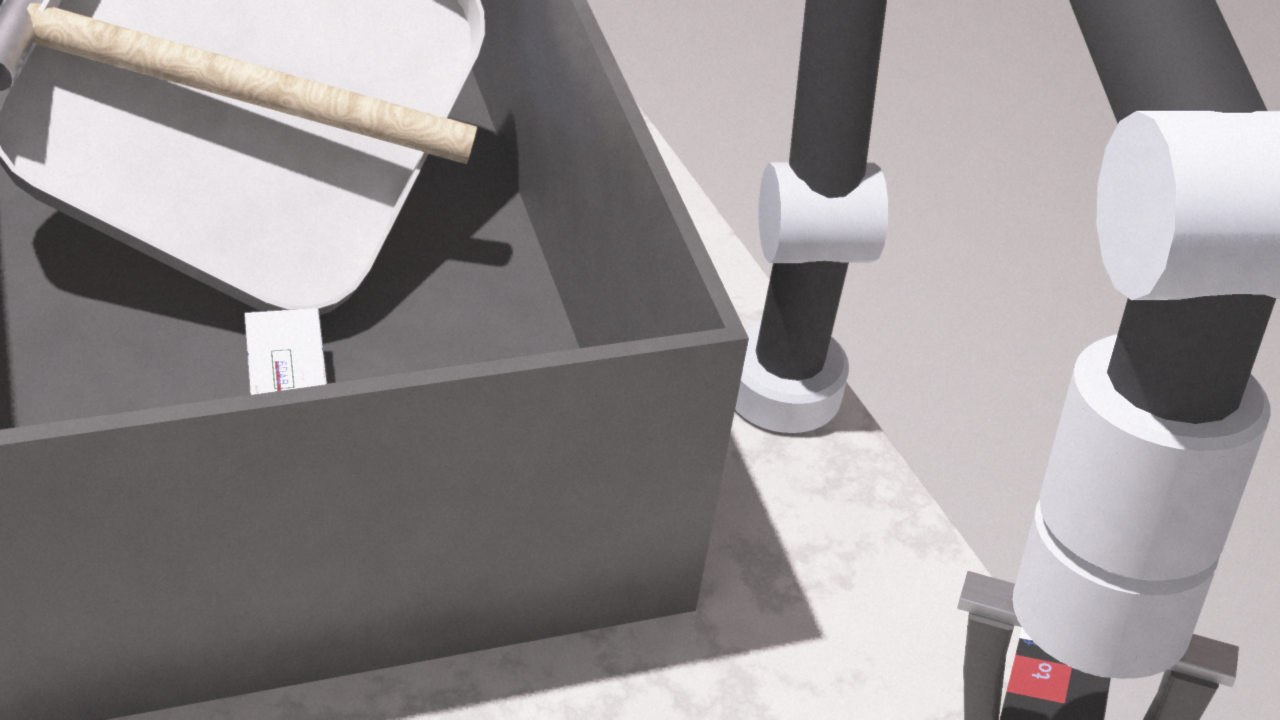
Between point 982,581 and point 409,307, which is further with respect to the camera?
point 409,307

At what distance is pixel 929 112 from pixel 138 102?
203.2cm

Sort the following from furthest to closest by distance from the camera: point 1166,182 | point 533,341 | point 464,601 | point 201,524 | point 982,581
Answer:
point 533,341, point 464,601, point 201,524, point 982,581, point 1166,182

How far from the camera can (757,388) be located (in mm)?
1133

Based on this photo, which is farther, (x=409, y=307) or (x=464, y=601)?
(x=409, y=307)

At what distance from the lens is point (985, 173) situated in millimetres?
2911

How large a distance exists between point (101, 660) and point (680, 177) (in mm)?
584

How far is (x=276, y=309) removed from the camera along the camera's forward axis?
1.15 m

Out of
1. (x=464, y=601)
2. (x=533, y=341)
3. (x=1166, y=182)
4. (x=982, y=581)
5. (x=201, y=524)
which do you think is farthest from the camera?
(x=533, y=341)

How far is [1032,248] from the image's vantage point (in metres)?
2.79

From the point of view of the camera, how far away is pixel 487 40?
1.32 meters

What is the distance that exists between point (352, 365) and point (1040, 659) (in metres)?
0.54

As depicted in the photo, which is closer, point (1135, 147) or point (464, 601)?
point (1135, 147)

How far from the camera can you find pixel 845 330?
8.572ft

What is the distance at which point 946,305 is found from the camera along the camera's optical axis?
2.67 m

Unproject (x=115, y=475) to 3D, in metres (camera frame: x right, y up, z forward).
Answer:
(-0.241, -0.053, 0.829)

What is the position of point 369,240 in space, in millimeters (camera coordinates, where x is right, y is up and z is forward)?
(-179, 79, 1195)

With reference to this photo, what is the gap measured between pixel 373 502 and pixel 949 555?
379 mm

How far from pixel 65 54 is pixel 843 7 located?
508 mm

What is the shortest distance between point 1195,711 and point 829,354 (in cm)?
51.1

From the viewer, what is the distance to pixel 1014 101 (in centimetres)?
306.1

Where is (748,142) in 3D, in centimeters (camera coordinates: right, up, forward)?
(17.5, 35.0, 290.7)

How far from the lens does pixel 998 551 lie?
2.34 metres
